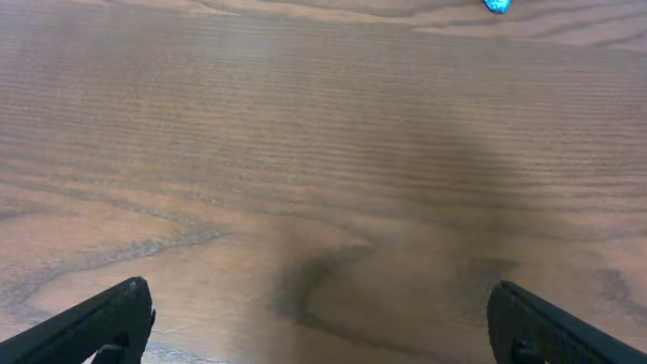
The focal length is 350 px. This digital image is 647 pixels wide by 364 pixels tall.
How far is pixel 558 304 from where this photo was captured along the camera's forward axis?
181 millimetres

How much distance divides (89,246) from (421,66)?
0.241 m

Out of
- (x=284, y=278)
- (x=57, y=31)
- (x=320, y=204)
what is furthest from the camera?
(x=57, y=31)

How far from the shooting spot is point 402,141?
0.735 ft

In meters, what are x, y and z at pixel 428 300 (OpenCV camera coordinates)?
(0.054, 0.060, 0.179)

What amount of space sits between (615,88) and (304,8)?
239 mm

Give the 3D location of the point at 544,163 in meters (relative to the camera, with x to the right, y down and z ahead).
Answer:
(0.139, -0.011, 0.220)

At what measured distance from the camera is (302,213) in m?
0.198

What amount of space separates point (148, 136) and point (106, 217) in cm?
5.6

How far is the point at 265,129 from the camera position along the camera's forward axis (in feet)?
0.733

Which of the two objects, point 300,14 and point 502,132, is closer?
point 502,132

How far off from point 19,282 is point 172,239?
0.252 ft

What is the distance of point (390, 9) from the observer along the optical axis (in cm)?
28.3

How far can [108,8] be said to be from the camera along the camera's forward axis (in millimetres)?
271

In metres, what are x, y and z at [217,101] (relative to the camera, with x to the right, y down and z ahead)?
(-0.072, -0.054, 0.232)

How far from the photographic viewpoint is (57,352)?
6.2 centimetres

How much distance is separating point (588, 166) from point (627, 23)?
0.517 ft

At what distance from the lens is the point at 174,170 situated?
0.206 meters

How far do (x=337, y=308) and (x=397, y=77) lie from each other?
16.3 cm

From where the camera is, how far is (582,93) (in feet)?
0.815

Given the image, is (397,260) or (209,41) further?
(209,41)

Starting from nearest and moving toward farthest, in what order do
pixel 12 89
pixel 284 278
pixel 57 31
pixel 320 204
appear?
pixel 284 278 < pixel 320 204 < pixel 12 89 < pixel 57 31

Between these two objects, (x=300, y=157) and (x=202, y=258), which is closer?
(x=202, y=258)
